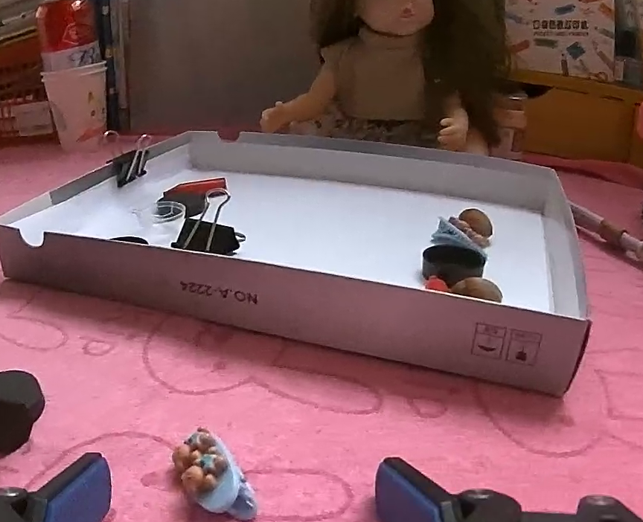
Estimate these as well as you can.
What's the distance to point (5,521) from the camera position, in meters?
0.069 meters.
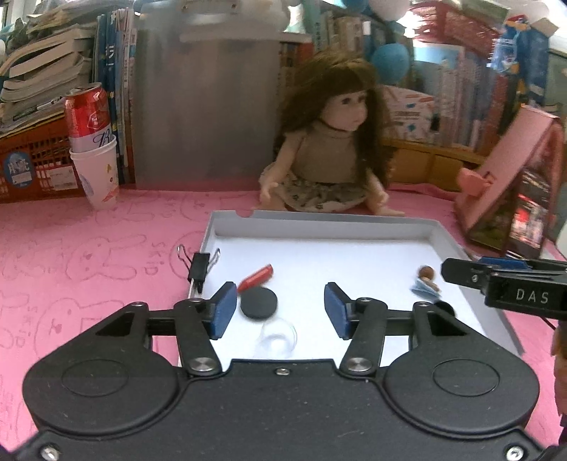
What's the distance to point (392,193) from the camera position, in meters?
0.460 meters.
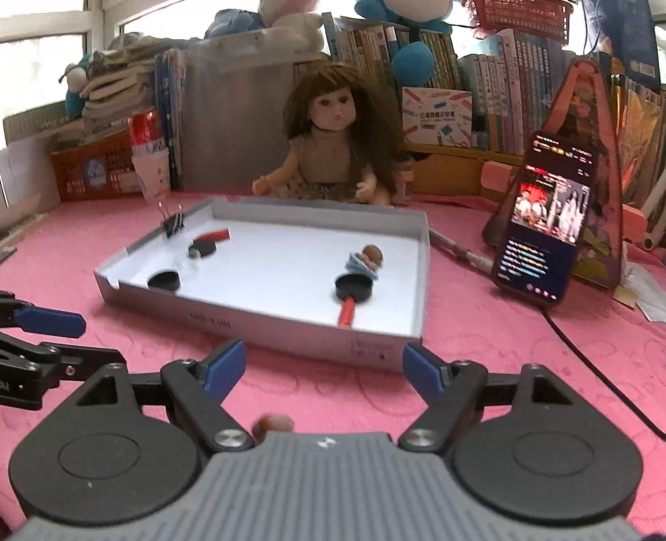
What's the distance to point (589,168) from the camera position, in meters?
0.238 meters.
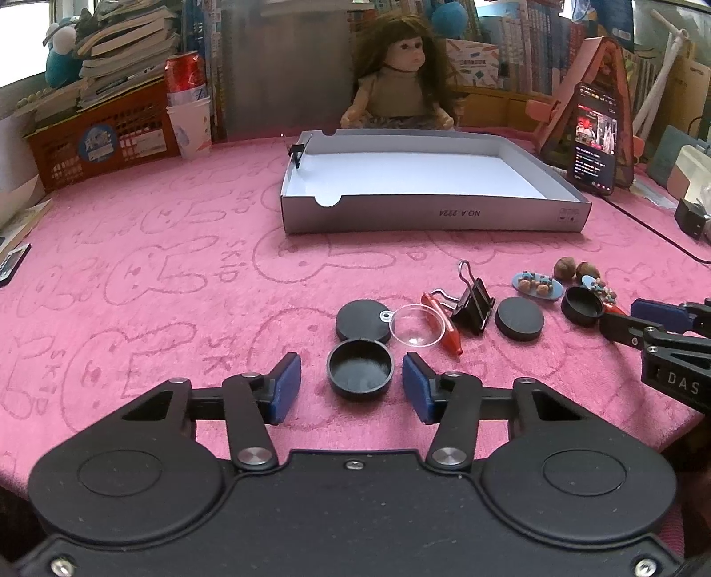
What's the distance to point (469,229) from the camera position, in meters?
0.281 meters.
